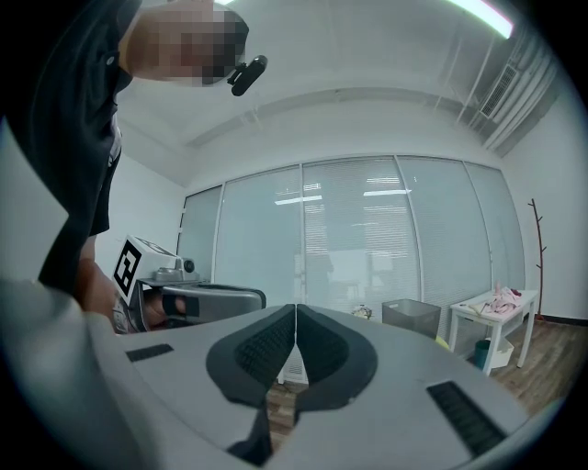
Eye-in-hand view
depth reading for the point at column 186, row 220 - 6 ft
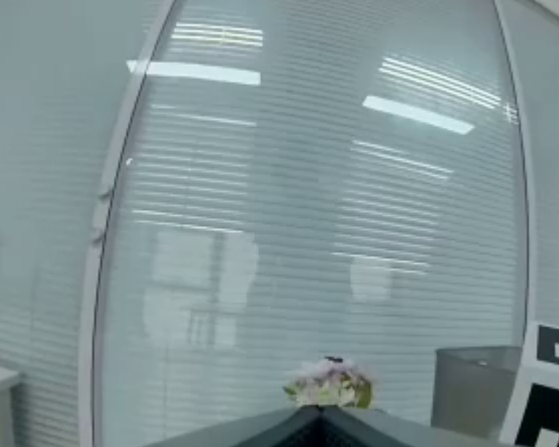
depth reading for the point at column 221, row 313 - 2 ft
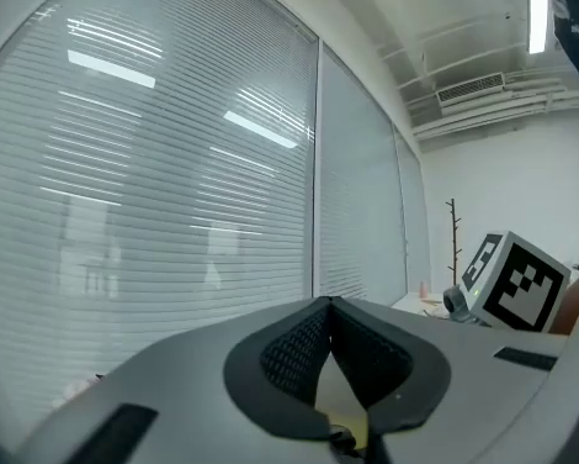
depth reading for the point at column 405, row 72 - 5 ft
